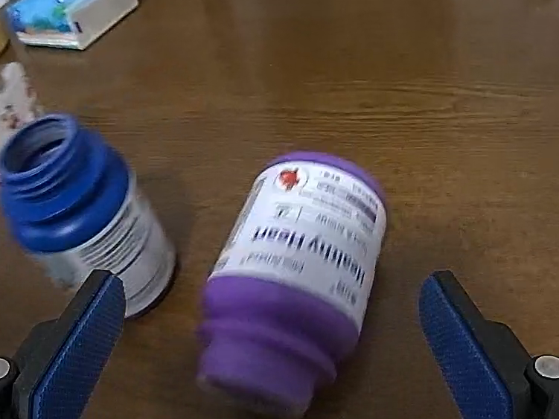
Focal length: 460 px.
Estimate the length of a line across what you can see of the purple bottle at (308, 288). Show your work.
True size ≈ 5.8 cm
Opposite edges: (221, 254), (365, 311)
Size in the image = √((365 - 221)² + (311 - 254)²) = 155 px
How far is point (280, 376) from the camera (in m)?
0.140
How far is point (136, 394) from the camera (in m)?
0.188
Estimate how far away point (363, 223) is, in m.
0.178
